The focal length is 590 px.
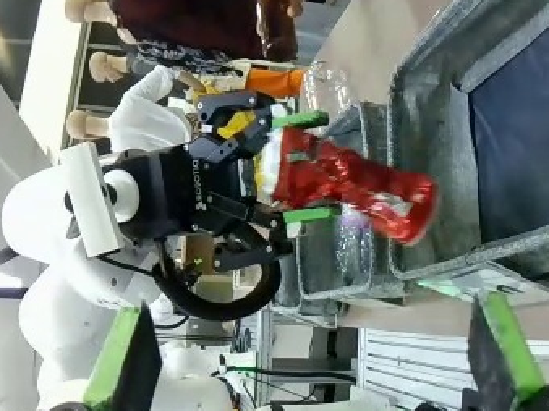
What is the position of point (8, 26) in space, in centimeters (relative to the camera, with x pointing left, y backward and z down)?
(279.5, -551.6, -181.7)

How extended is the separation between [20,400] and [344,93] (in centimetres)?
474.2

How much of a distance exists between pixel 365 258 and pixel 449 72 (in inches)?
13.35

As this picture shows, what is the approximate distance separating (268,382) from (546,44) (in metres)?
2.18

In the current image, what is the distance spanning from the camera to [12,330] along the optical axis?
4.56m

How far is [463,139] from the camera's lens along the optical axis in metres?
0.58

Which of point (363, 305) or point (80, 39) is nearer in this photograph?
point (363, 305)

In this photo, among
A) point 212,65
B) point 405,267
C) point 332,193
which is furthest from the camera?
point 212,65

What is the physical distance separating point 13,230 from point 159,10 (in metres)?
1.82

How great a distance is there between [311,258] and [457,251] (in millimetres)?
354

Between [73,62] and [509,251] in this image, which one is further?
[73,62]

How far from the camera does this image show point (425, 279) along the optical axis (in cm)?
49.1

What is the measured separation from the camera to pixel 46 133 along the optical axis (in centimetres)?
575.9

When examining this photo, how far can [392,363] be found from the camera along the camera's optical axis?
1075 mm

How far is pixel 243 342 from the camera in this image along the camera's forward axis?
2.73m

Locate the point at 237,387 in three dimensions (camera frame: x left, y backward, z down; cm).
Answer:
(16.5, -248.7, 79.7)

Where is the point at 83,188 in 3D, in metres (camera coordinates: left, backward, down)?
(0.138, -0.409, -0.011)

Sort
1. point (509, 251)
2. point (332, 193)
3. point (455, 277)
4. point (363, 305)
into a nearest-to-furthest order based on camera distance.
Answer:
point (509, 251)
point (332, 193)
point (455, 277)
point (363, 305)

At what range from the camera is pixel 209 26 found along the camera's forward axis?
7.512 ft

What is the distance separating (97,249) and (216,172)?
108 mm

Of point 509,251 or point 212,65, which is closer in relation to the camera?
point 509,251

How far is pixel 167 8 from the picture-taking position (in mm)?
2185

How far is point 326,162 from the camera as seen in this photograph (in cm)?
40.0
